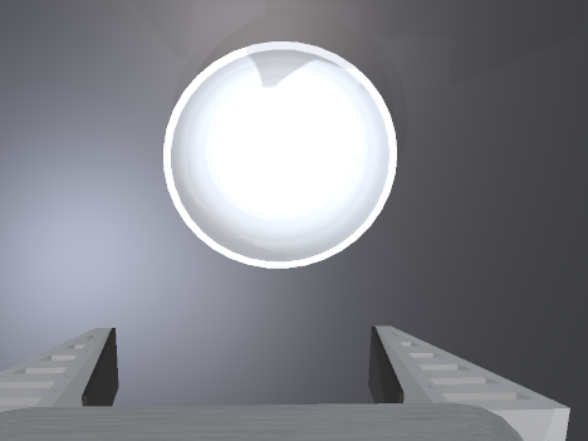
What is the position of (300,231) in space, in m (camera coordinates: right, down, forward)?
(0.003, 0.005, 0.275)

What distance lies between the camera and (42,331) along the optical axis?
294 mm

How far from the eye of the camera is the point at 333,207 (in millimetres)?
274

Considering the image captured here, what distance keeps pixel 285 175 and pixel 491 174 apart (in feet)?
0.303

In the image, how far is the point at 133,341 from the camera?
29.9cm

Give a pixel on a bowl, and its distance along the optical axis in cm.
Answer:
[279,155], 26.9 cm

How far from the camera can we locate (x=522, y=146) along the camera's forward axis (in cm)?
28.0

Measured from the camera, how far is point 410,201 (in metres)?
0.285

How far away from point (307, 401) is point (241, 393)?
0.108ft

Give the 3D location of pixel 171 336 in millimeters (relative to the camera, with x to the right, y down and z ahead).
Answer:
(-59, 55, 299)

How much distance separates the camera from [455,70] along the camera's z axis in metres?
0.266

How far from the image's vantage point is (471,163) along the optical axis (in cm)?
28.1

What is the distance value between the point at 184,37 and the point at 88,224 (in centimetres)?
9.4

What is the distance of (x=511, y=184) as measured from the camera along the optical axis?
0.285m
